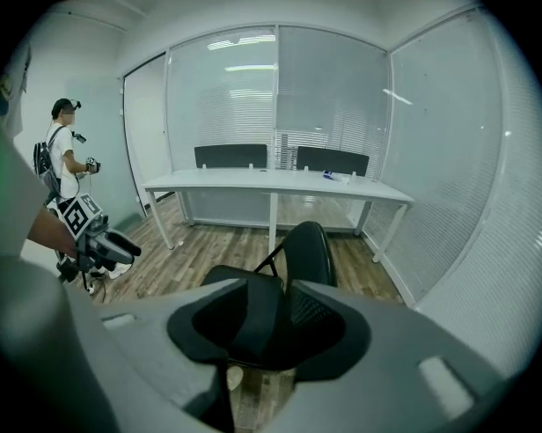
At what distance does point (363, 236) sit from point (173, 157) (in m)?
2.63

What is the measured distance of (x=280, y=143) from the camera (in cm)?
121.6

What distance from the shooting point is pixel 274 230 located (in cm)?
103.8

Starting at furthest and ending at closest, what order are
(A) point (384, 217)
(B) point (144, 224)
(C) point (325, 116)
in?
(B) point (144, 224)
(A) point (384, 217)
(C) point (325, 116)

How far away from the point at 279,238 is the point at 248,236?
371mm

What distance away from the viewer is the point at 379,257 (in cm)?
116.8

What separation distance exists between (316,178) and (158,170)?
2972 millimetres

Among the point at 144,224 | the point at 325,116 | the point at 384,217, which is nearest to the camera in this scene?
the point at 325,116

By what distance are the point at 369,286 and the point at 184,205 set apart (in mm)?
2273

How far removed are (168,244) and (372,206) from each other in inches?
96.84

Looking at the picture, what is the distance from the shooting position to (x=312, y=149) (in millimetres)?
1202

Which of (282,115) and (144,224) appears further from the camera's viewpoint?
(144,224)

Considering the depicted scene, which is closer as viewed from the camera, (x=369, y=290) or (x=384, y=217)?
(x=369, y=290)

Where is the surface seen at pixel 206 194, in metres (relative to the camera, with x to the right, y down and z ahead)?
(-0.811, -0.284, 1.547)

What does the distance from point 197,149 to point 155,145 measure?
1756mm

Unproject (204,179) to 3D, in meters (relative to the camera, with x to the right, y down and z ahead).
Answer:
(-0.515, -0.286, 0.943)

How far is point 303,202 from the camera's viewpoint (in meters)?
1.59

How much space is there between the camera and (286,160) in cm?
129.1

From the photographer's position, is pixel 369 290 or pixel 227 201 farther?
pixel 227 201

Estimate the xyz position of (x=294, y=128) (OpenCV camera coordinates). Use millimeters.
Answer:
(231, -852, 1145)

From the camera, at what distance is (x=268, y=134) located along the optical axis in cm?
118.2

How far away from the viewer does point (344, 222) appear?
1692 mm

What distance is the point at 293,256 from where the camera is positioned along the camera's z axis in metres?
0.40
